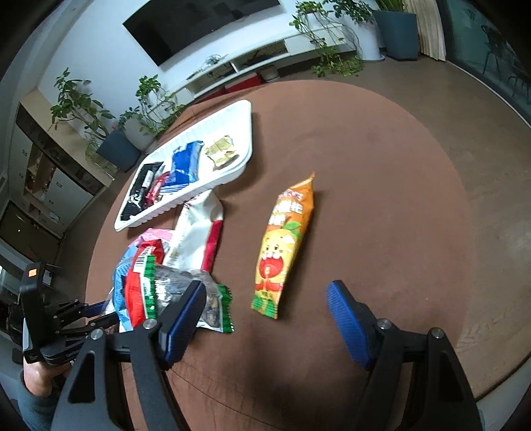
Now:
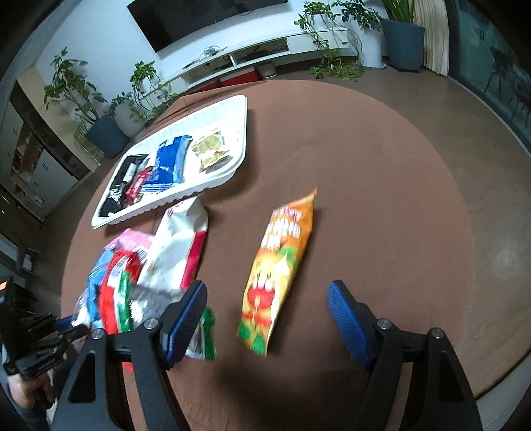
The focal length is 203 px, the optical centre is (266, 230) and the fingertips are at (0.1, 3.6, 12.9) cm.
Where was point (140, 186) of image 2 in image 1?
[159, 189]
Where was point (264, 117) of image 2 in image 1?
[268, 118]
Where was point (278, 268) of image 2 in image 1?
[284, 240]
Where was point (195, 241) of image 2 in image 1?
[212, 229]
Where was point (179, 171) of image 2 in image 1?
[194, 172]
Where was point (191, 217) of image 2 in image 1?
[208, 207]
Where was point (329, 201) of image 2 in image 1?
[330, 186]
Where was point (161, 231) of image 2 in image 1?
[181, 222]
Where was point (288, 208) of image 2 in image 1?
[291, 191]
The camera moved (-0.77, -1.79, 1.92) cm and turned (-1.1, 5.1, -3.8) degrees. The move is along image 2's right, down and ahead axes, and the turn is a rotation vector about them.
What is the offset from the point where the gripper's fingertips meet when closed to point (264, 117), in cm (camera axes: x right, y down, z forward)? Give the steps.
Match in image 1: (268, 118)
Lens distortion: too large to triangulate
Depth ≈ 25.8 cm
Right of the camera ≈ -0.3 cm
Down from the camera ≈ -16.2 cm
From the fingertips = (right, down, depth) - fingertips = (-0.3, -16.2, 25.8) - (0.1, 3.6, 12.9) = (-0.4, -19.8, 12.9) cm
If I closed now, would that point be between the fingertips? no
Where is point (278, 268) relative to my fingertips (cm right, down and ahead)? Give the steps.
Match in image 1: (284, 240)
Lens distortion: small
Without the rotation = (284, 240) rotated by (1.1, -5.1, 3.8) degrees = (265, 237)
Shift in y = 237 - 268 = -31 px
Pixels from centre = 237 - 230 = 7 px
Depth = (focal length * move down - pixels from centre * move ahead) / shift = (203 * (-1.79) - 7 * 1.92) / (-31) = (-363.37 - 13.44) / (-31) = -376.81 / (-31) = 12.2 cm
Right of the camera = (x - centre x) * depth / focal length = (278 - 266) * 12.2 / 203 = 0.7 cm
Down from the camera = (y - centre y) * depth / focal length = (268 - 230) * 12.2 / 203 = 2.3 cm
From the fingertips = (right, down, depth) - fingertips = (0.7, 2.3, 12.2) - (0.1, 3.6, 12.9) = (0.6, -1.3, -0.7) cm
If I closed now, would that point be between the fingertips? maybe
